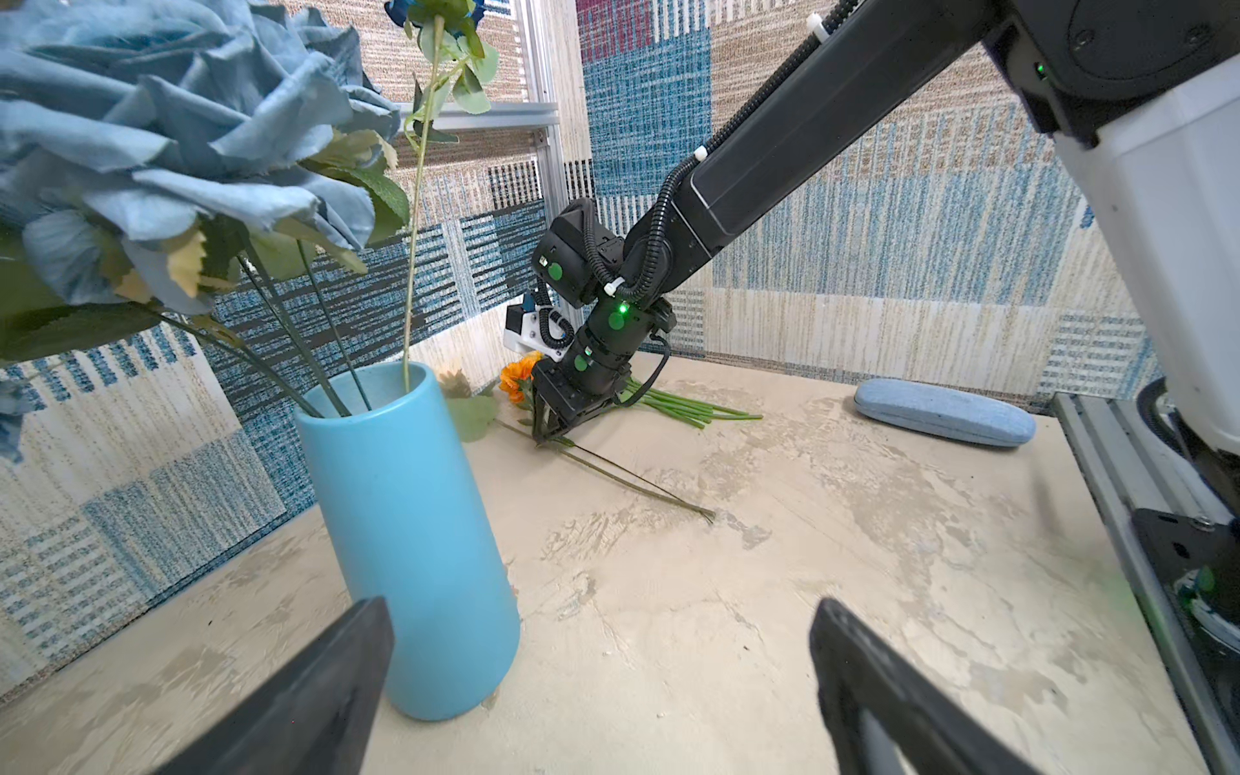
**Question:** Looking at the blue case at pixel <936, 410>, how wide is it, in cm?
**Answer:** My estimate is 5.4 cm.

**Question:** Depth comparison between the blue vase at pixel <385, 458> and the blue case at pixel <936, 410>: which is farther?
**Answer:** The blue case, it's more distant.

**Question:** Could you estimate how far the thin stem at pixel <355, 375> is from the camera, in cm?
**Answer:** It's 26.4 cm away.

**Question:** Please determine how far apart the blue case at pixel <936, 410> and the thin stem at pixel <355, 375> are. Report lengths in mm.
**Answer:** 562 mm or so.

